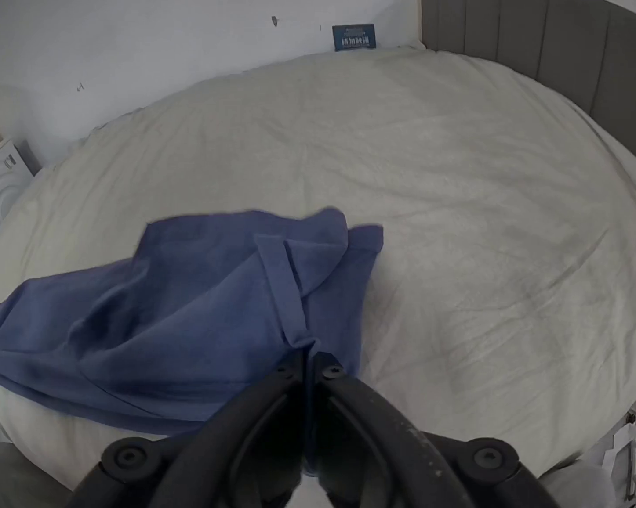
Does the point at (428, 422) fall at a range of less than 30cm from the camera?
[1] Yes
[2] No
1

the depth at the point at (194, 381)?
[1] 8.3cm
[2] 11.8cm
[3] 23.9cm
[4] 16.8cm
2

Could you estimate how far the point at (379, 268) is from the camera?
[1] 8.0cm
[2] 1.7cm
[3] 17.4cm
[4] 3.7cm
3

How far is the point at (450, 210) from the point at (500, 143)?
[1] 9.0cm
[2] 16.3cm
2

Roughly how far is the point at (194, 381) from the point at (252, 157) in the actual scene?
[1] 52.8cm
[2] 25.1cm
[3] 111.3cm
2

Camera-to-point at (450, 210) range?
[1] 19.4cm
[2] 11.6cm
1

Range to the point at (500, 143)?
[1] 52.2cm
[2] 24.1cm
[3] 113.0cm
2

